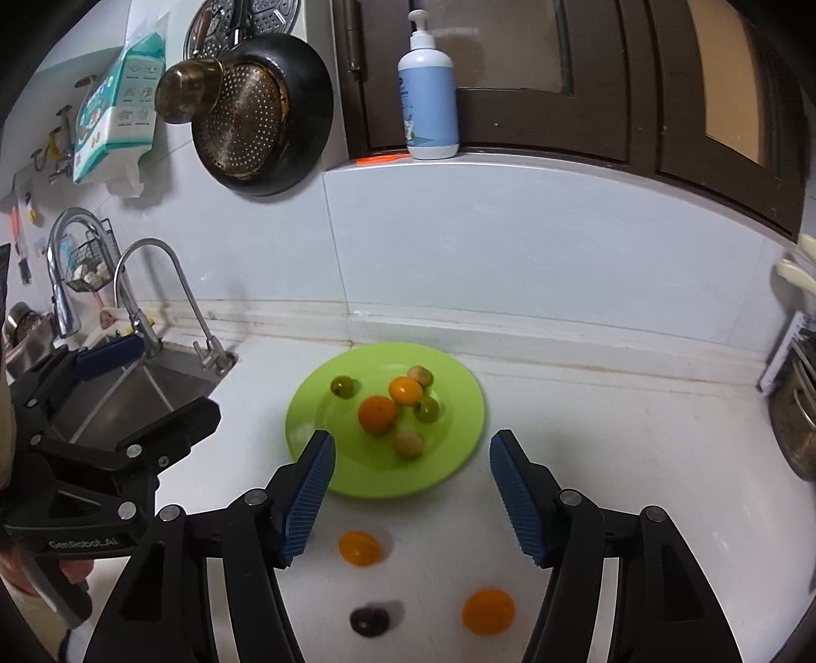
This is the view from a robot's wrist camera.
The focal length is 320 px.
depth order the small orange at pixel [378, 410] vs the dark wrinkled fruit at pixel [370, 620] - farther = small orange
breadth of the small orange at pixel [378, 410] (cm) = 4
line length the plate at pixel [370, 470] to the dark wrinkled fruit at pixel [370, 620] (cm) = 15
